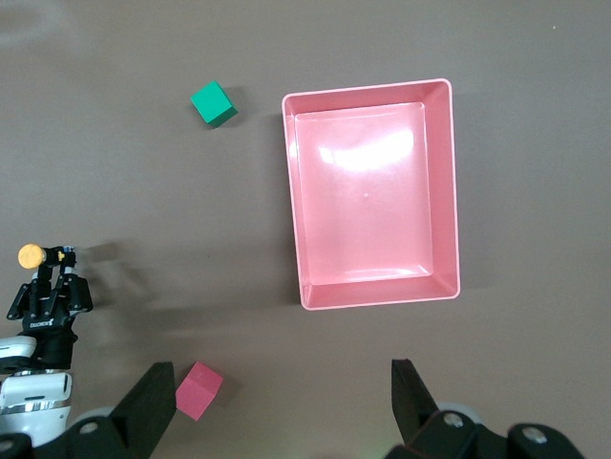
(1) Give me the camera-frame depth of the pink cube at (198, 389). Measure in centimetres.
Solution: 63.8
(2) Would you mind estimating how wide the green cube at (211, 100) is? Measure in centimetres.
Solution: 5.2
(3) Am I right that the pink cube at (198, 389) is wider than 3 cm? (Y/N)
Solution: Y.
